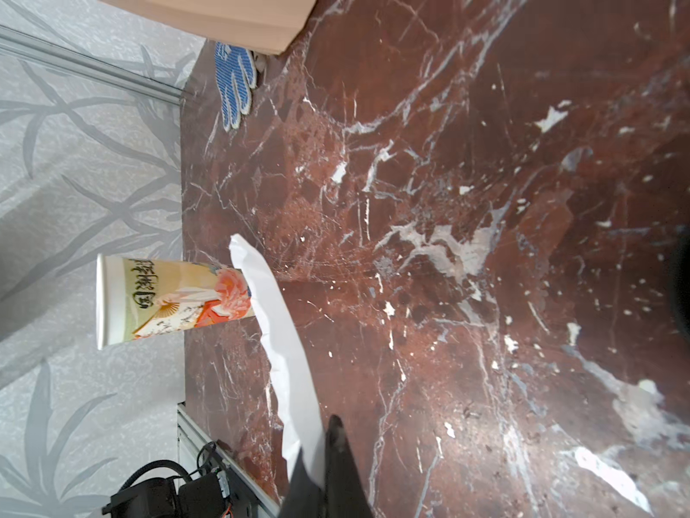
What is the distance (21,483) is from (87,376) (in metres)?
0.186

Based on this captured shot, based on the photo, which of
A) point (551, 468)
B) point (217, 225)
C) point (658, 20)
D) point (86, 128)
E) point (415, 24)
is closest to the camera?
point (658, 20)

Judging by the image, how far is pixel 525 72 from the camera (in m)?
0.165

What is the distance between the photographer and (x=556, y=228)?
155 mm

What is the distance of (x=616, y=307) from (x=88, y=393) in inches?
32.19

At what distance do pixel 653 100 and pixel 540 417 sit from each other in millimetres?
143

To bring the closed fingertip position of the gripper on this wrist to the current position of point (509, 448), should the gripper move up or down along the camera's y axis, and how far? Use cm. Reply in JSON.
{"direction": "down", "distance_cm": 4.7}

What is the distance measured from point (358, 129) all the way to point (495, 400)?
21.1 cm

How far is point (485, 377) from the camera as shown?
0.583ft

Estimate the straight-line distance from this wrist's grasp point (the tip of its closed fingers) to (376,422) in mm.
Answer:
160

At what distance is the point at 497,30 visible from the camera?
176 millimetres

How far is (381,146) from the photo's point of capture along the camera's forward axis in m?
0.235

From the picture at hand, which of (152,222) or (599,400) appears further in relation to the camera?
(152,222)

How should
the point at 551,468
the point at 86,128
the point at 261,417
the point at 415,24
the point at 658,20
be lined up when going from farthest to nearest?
the point at 86,128, the point at 261,417, the point at 415,24, the point at 551,468, the point at 658,20

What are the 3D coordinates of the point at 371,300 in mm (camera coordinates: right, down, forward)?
(21, 32, 240)

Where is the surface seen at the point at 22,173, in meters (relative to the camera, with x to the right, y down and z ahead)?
(-0.641, -0.158, 0.526)

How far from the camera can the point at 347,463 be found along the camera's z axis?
71 millimetres

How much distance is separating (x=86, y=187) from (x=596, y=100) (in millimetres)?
820

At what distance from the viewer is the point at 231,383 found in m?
0.442

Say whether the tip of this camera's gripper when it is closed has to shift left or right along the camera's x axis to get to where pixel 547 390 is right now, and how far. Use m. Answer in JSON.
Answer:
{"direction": "right", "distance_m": 0.109}

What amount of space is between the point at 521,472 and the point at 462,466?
0.110ft

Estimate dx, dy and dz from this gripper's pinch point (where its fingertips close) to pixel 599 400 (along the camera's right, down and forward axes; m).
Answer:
(0.123, 0.009, 0.048)

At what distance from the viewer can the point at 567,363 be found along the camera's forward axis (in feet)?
0.495

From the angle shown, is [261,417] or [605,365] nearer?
[605,365]

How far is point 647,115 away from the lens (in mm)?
134

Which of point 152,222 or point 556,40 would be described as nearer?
point 556,40

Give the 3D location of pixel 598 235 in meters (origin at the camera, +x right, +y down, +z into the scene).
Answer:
(0.116, -0.010, 0.144)
